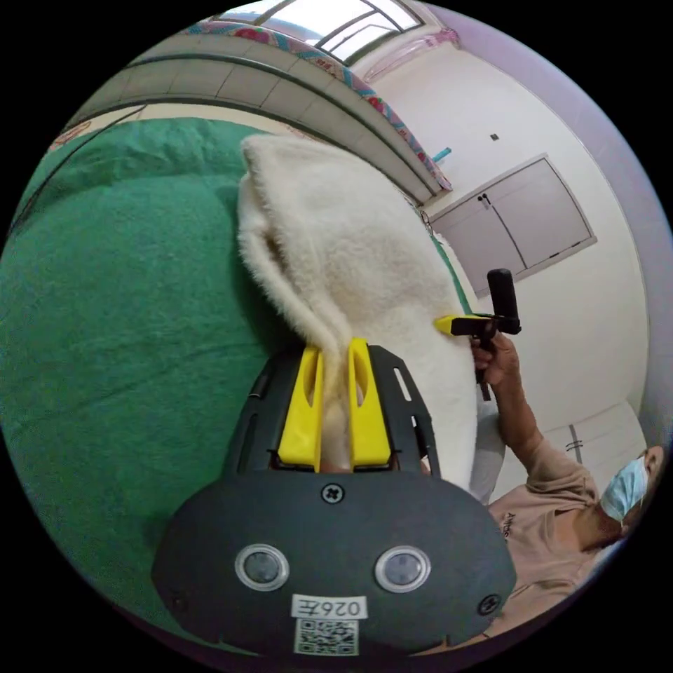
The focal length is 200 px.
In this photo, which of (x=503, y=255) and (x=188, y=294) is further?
(x=503, y=255)

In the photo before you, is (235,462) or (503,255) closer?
(235,462)

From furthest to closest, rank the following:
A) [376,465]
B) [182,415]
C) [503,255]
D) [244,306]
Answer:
[503,255]
[244,306]
[182,415]
[376,465]

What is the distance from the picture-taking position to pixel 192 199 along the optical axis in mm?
128

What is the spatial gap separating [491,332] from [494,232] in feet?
8.072

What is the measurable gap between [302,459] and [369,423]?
29 mm

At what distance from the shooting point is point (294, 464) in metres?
0.062

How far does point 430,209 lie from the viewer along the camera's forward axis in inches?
78.22

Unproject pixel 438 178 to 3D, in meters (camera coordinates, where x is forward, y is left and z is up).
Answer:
(1.492, -1.056, 1.750)

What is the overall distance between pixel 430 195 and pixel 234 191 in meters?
2.622

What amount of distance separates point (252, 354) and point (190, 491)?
0.098 m

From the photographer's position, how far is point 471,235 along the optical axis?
5.959ft

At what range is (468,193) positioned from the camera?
5.282 ft

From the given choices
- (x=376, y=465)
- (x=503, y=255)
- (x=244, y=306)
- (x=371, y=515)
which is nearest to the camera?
(x=371, y=515)

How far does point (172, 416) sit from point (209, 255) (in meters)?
0.118

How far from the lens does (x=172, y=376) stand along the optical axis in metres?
0.090

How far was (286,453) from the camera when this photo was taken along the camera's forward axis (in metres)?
0.063

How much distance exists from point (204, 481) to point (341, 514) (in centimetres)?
9.6

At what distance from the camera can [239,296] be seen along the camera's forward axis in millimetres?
131

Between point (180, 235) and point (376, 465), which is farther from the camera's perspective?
point (180, 235)

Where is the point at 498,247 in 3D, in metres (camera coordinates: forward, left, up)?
(1.659, -1.839, 1.096)

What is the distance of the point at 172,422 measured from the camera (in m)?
0.082

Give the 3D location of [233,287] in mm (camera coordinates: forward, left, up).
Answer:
(130, 78, 41)
